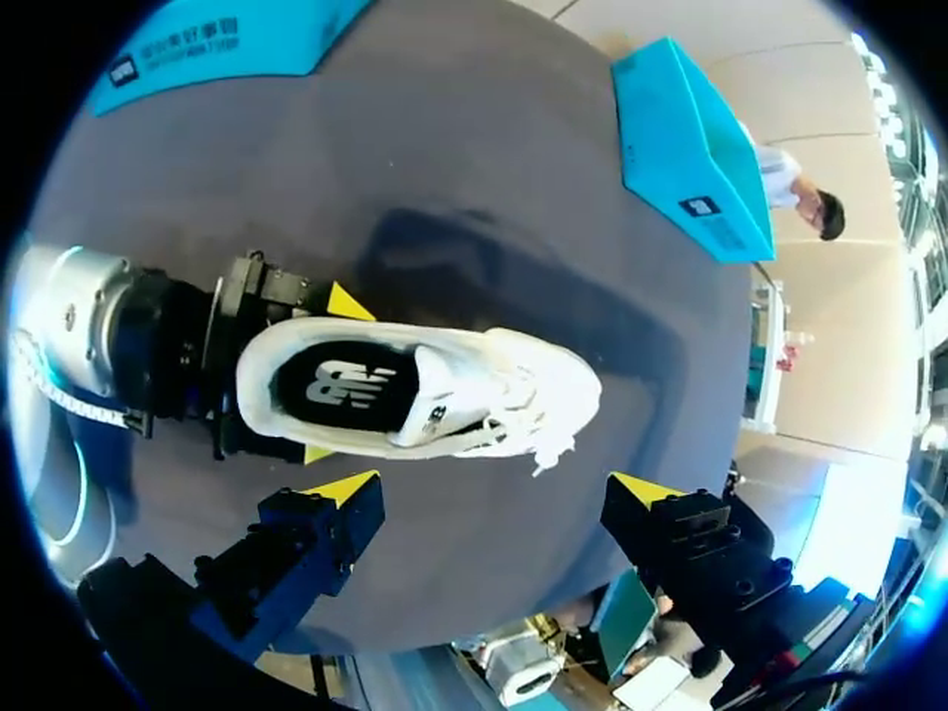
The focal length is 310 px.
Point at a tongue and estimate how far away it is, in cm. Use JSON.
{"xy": [452, 399], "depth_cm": 15.9}
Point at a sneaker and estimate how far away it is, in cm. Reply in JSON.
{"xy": [393, 391], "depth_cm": 21.0}
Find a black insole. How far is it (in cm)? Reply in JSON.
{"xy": [341, 384], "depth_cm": 18.9}
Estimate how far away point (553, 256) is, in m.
0.307
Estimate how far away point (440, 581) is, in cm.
28.2
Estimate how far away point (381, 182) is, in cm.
21.8
